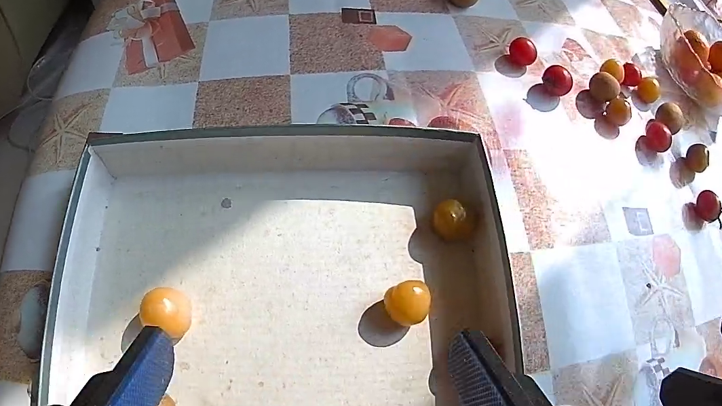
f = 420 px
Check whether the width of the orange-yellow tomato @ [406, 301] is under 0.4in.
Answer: Nope
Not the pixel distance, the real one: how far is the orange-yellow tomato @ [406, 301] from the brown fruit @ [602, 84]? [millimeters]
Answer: approx 224mm
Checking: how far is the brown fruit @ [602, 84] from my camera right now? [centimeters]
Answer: Somewhere near 23.8cm.
